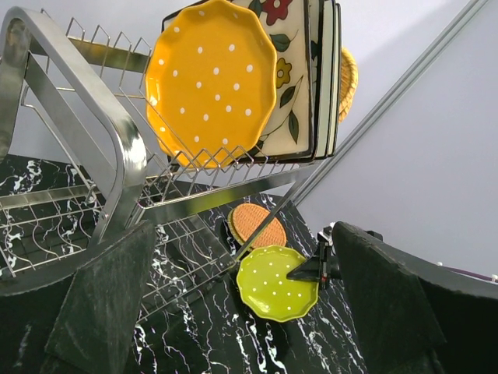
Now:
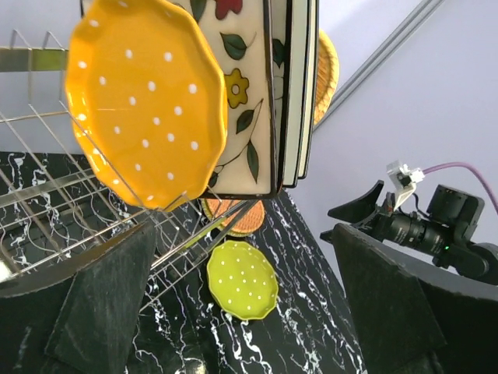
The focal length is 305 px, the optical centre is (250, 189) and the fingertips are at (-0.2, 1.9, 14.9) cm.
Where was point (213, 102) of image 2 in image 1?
[266, 74]
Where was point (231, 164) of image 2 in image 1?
[275, 132]
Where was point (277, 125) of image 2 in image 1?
[312, 100]
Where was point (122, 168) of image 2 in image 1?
[184, 140]
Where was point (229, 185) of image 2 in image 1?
[272, 149]
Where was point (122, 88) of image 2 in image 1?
[191, 76]
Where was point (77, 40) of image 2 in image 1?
[161, 43]
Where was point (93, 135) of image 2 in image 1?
[162, 116]
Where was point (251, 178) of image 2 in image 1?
[292, 141]
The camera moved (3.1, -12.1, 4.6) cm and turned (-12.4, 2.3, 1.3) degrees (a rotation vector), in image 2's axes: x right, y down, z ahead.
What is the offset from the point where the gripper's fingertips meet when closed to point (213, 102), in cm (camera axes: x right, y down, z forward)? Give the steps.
Same point in image 1: (266, 74)
Lens distortion: small
Without the rotation = (266, 74) rotated by (12.4, -2.3, -1.3) degrees = (251, -10)
Shift in y = -10 - 102 = -112 px
Pixels from centre = -10 - 189 = -199 px
Depth = (focal length * move down - pixels from centre * move ahead) / shift = (305 * (-12.1) - (-199) * 4.6) / (-112) = (-3690.5 - (-915.4)) / (-112) = -2775.1 / (-112) = 24.8 cm
Right of the camera = (x - centre x) * depth / focal length = (213 - 250) * 24.8 / 305 = -3.0 cm
Down from the camera = (y - centre y) * depth / focal length = (102 - 189) * 24.8 / 305 = -7.1 cm
Offset = (right, down, depth) - fingertips = (-3.0, -7.1, 24.8) - (-0.2, 1.9, 14.9) = (-2.8, -9.0, 9.9) cm
Would closing now pinch that exact spot? no
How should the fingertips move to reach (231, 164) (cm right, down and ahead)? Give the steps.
Same point in image 1: (275, 132)
Lens distortion: small
Without the rotation = (275, 132) rotated by (12.4, -2.3, -1.3) degrees = (262, 59)
Shift in y = 59 - 164 = -105 px
Pixels from centre = 59 - 189 = -130 px
Depth = (focal length * move down - pixels from centre * move ahead) / shift = (305 * (-12.1) - (-130) * 4.6) / (-105) = (-3690.5 - (-598)) / (-105) = -3092.5 / (-105) = 29.5 cm
Right of the camera = (x - centre x) * depth / focal length = (231 - 250) * 29.5 / 305 = -1.8 cm
Down from the camera = (y - centre y) * depth / focal length = (164 - 189) * 29.5 / 305 = -2.4 cm
Offset = (right, down, depth) - fingertips = (-1.8, -2.4, 29.5) - (-0.2, 1.9, 14.9) = (-1.6, -4.3, 14.6) cm
Would closing now pinch that exact spot? no
